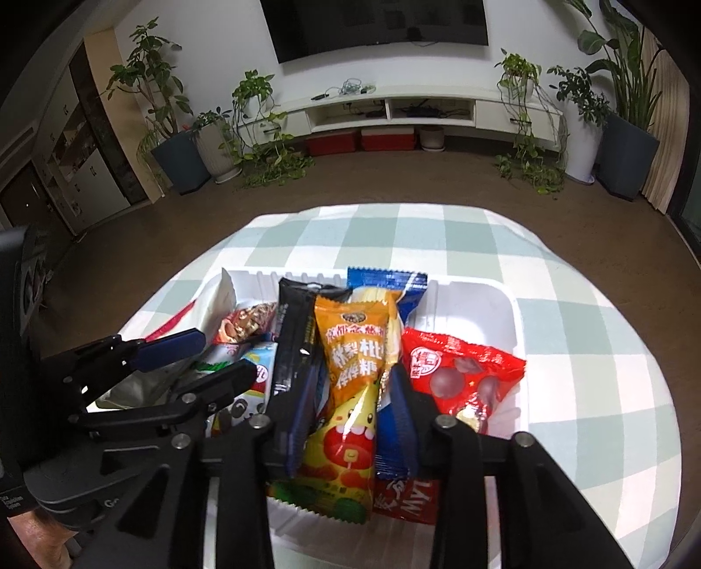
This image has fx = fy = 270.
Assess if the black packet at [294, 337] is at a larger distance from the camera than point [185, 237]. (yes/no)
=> no
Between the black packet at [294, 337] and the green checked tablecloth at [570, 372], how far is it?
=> 19.6 cm
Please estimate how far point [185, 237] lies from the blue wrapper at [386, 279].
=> 166.3 cm
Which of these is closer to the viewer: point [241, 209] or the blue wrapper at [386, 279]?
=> the blue wrapper at [386, 279]
